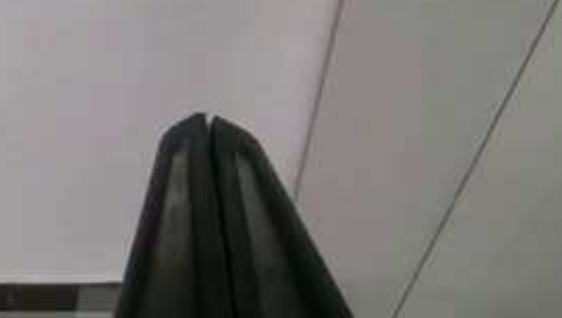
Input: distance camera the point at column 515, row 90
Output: 37.6 cm.
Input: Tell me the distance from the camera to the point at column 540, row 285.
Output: I'd say 53.5 cm.
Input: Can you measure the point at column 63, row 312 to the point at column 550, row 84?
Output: I'd say 80.0 cm.
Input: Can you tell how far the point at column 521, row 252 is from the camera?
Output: Maybe 49.4 cm.
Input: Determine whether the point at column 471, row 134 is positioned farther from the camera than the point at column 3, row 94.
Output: No
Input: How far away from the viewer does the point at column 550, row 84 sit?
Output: Around 37.6 cm.
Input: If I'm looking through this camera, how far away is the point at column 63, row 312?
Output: Roughly 97.7 cm.
